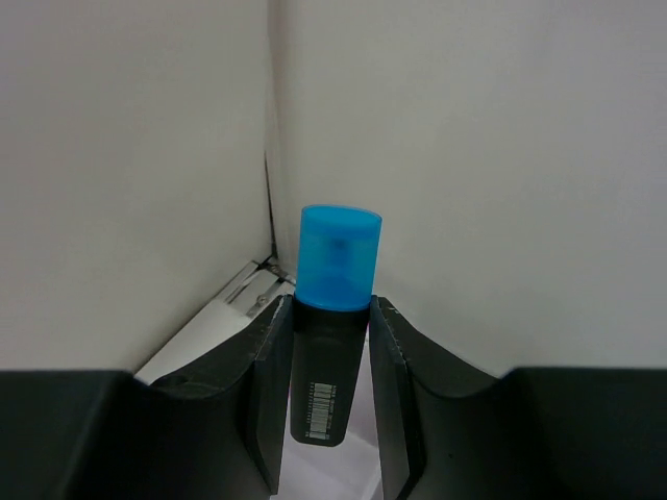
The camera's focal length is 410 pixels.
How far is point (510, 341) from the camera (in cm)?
40.8
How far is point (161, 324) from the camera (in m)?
0.387
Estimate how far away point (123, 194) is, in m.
0.274
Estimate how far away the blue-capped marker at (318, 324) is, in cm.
11.4
